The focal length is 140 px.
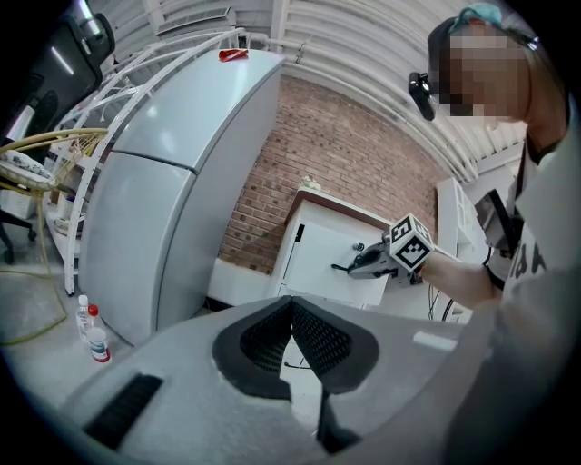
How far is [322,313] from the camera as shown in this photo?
7.1 centimetres

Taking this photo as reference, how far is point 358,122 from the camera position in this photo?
3.964ft

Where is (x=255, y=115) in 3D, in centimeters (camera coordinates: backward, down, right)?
(-57.5, -58.4, -17.6)

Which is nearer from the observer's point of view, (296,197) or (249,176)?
(296,197)

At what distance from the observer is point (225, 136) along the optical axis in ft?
1.392

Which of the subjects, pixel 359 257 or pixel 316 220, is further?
pixel 316 220

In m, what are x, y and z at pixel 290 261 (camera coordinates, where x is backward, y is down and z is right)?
(-0.399, 0.095, 0.003)

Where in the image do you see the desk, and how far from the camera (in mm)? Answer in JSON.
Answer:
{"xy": [327, 255], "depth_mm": 348}

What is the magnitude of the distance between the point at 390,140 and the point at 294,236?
1846 mm

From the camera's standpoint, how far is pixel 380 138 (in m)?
1.234

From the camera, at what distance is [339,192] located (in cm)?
106.1

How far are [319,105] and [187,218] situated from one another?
1632mm

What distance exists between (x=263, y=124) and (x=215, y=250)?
0.846 metres

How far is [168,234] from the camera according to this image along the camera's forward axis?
0.308m

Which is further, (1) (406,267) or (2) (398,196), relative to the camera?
(2) (398,196)

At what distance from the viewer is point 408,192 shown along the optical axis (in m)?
1.202

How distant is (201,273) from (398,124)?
2.741 metres

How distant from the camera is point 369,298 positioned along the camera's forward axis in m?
0.349
